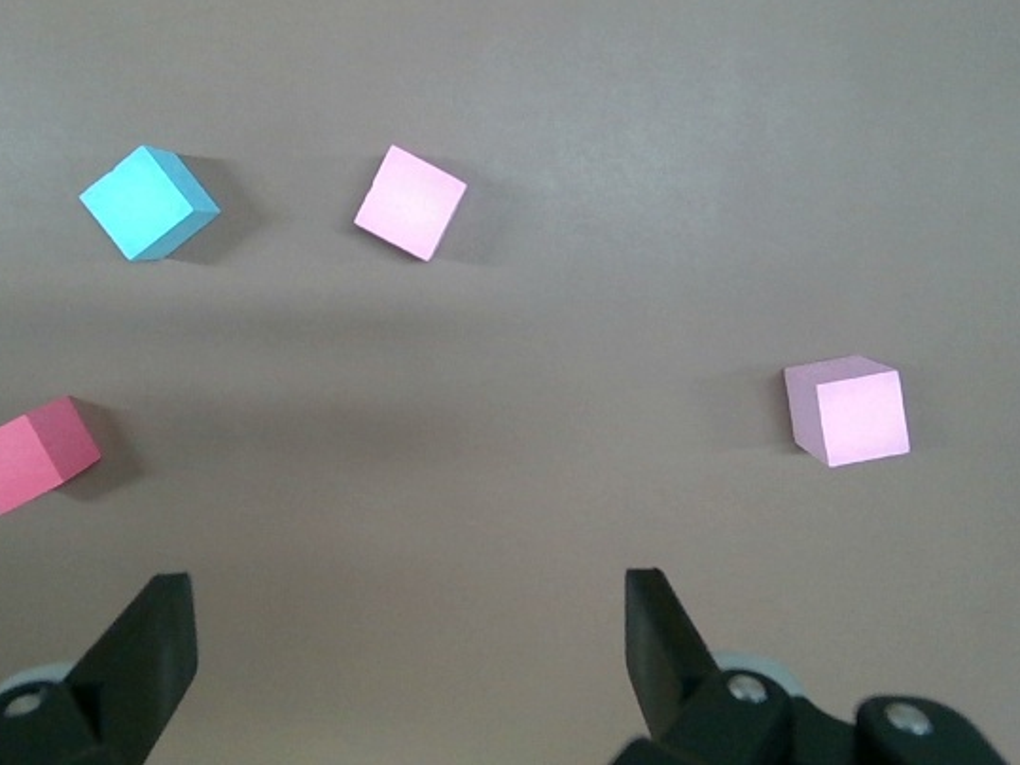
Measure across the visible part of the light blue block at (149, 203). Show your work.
True span ~ 7.1 cm
Endpoints: (110, 235), (189, 173)
Apparent span = sqrt((189 - 110)**2 + (235 - 173)**2) = 100 px
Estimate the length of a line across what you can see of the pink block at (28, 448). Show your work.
True span ~ 5.9 cm
Endpoints: (13, 419), (50, 489)
Apparent span = sqrt((50 - 13)**2 + (489 - 419)**2) = 79 px
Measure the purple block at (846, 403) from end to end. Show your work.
True span ~ 7.9 cm
Endpoints: (839, 358), (855, 461)
Apparent span = sqrt((855 - 839)**2 + (461 - 358)**2) = 104 px
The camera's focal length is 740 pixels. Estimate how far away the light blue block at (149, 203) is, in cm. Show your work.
Distance = focal length * true span / apparent span = 740 * 7.1 / 100 = 52.5 cm
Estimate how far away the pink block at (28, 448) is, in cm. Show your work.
Distance = focal length * true span / apparent span = 740 * 5.9 / 79 = 55.3 cm
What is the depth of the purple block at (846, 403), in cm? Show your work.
Distance = focal length * true span / apparent span = 740 * 7.9 / 104 = 56.2 cm
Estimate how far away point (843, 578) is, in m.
0.593
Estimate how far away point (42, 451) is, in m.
0.538
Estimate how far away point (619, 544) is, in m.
0.597
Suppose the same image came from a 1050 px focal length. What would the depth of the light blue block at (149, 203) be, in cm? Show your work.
Distance = focal length * true span / apparent span = 1050 * 7.1 / 100 = 74.5 cm
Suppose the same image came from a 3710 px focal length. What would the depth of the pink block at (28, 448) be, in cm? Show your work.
Distance = focal length * true span / apparent span = 3710 * 5.9 / 79 = 277.1 cm
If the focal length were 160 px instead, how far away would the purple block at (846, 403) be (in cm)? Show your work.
Distance = focal length * true span / apparent span = 160 * 7.9 / 104 = 12.2 cm
